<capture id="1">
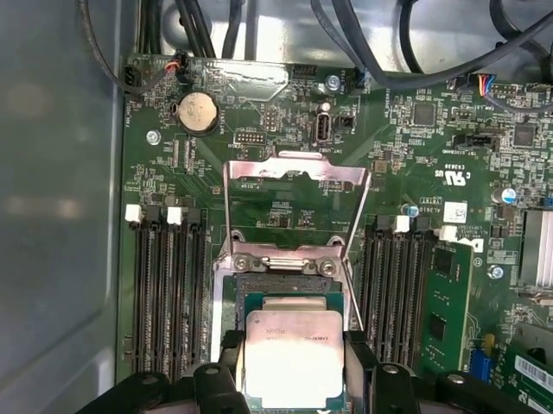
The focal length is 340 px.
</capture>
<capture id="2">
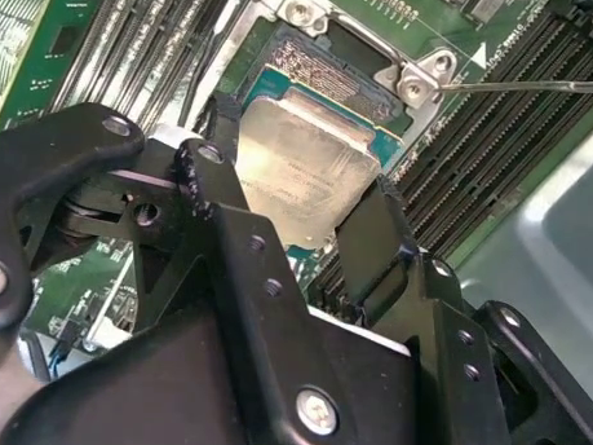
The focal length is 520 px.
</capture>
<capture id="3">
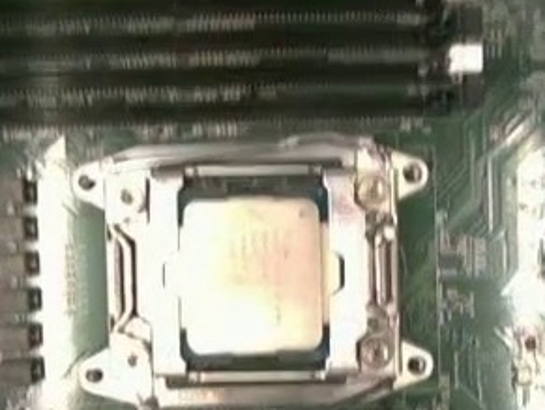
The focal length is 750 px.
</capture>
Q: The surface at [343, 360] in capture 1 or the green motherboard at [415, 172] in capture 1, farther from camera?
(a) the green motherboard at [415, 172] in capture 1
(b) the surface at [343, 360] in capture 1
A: a
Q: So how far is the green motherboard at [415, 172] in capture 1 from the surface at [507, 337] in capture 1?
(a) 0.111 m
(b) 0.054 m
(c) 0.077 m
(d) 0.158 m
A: a
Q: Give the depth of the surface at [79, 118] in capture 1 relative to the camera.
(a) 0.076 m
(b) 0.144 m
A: b
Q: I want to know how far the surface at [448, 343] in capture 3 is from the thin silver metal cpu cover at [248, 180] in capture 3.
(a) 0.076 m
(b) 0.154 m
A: a
